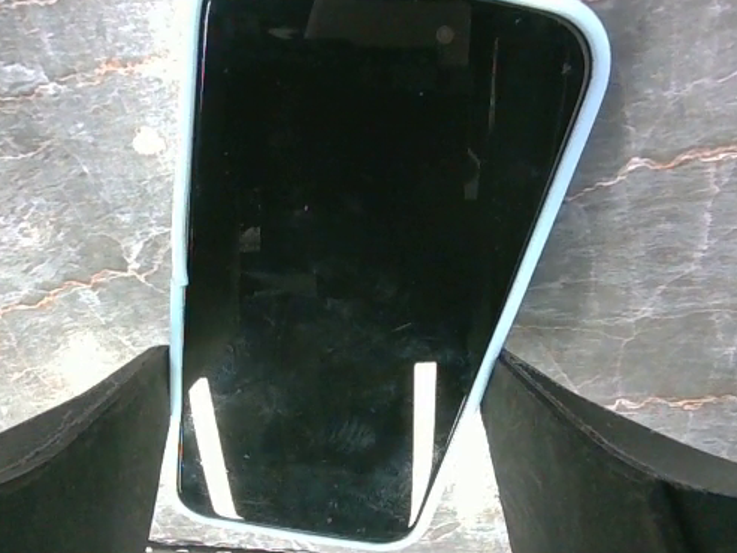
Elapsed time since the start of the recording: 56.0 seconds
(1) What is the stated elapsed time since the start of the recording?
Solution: The stated elapsed time is 56.0 seconds.
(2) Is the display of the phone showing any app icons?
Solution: No, the display is not showing any app icons.
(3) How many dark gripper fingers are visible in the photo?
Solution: Two gripper fingers
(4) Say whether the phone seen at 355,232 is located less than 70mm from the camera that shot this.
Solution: No
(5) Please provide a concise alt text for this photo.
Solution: A phone with a light blue edge is seen from above against a grey, veined stone-like surface.
